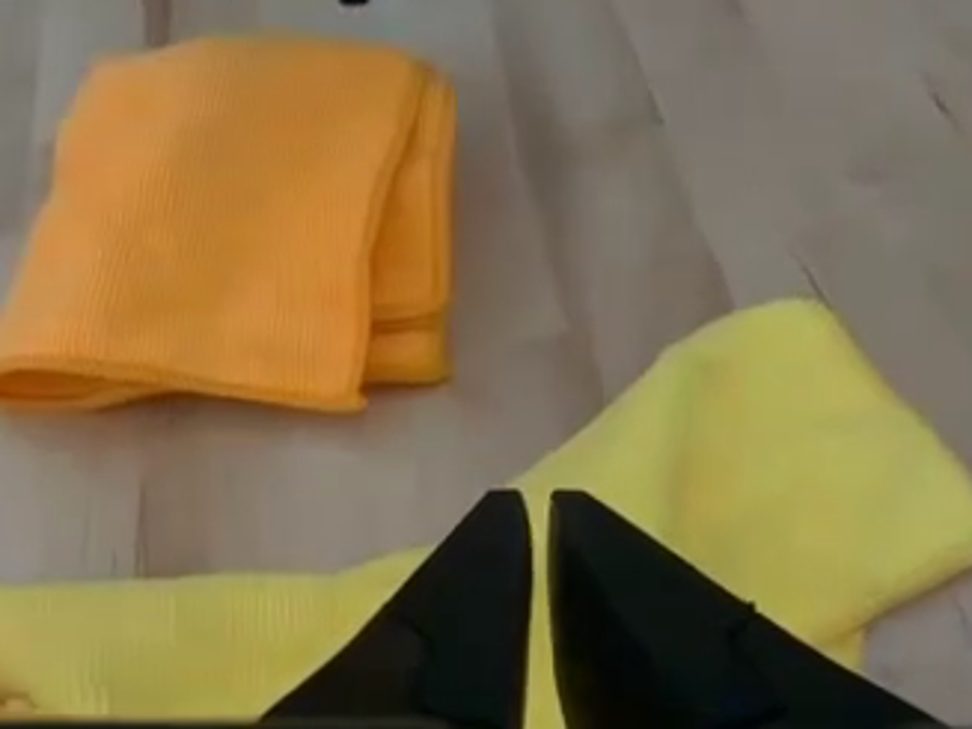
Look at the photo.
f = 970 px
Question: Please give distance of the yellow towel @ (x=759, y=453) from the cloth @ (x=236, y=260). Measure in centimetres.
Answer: Measured in 3D, the distance from the yellow towel @ (x=759, y=453) to the cloth @ (x=236, y=260) is 16 centimeters.

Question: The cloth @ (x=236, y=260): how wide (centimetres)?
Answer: To fit around the cloth @ (x=236, y=260), the fingers should spread 13 centimeters.

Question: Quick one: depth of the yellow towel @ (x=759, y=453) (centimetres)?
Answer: From where the picture was taken, the yellow towel @ (x=759, y=453) is about 25 centimeters away.

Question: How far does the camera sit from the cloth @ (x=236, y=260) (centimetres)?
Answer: The camera's distance to the cloth @ (x=236, y=260) comes out to 28 centimeters.

